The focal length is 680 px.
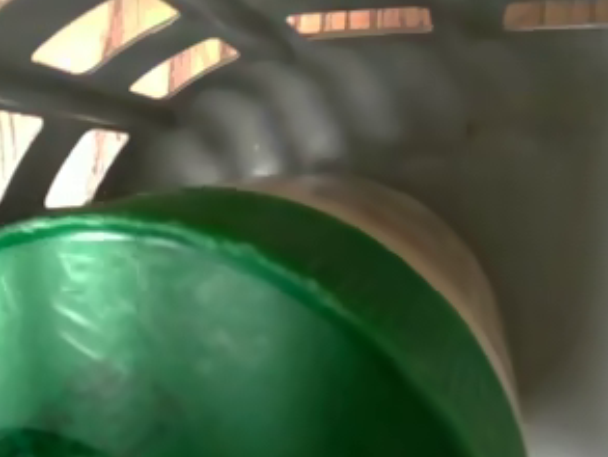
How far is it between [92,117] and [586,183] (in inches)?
3.44

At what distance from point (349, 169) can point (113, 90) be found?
4.8cm

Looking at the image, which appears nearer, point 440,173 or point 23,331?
point 23,331

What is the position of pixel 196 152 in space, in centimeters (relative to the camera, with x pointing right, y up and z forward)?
(-2.1, 1.5, 13.3)

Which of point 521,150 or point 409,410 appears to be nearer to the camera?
point 409,410

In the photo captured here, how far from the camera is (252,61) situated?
4.83 inches

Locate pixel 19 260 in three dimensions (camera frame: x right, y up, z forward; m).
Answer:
(-0.026, -0.003, 0.059)

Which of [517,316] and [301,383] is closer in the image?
[301,383]

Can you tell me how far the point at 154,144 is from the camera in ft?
0.420

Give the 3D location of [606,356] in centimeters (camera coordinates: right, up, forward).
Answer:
(5.7, -2.4, 12.8)

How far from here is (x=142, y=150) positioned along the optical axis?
0.127 metres

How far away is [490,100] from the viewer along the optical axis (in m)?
0.125

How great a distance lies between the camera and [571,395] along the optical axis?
131mm

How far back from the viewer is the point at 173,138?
0.129 meters

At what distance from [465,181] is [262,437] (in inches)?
3.35

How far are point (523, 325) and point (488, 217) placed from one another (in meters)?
0.022

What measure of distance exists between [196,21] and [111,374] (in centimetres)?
5.6

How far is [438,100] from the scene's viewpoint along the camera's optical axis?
0.126 meters

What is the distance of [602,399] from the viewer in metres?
0.129

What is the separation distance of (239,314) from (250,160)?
80 mm

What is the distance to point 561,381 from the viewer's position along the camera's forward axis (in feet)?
0.429
